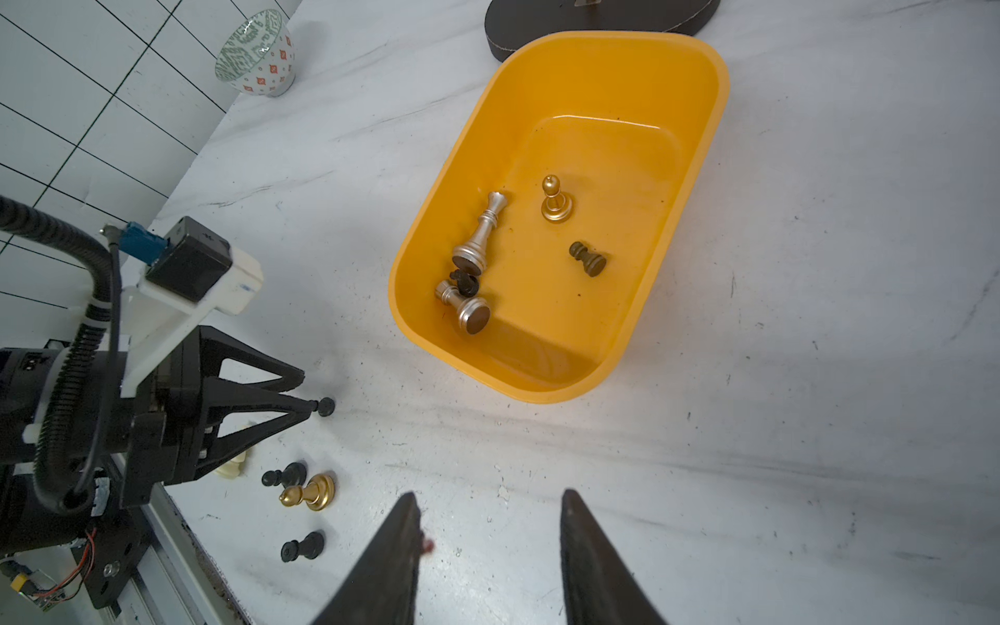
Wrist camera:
Image-frame vertical shift to point the gripper at the yellow box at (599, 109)	up
the yellow box lateral displacement from the fingertips	right by 9.2 cm
camera-to-yellow box distance	29.4 cm
